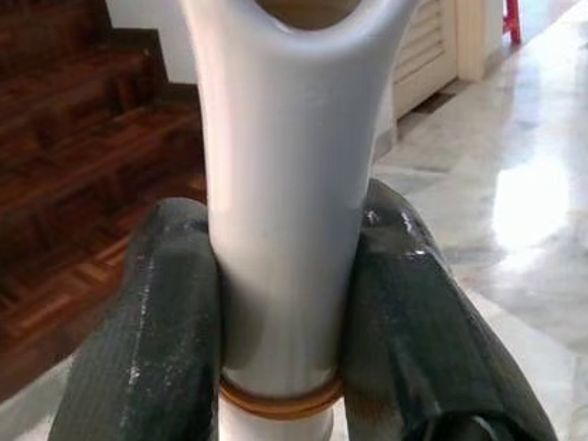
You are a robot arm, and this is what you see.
**Question:** Depth estimate for pixel (217,216), please.
**Answer:** 75 mm

**Question:** Of pixel (312,339) and pixel (556,375), which one is farther from the camera?
**Answer:** Pixel (556,375)

**Question:** what depth is pixel (369,88) at
**Answer:** 64 mm

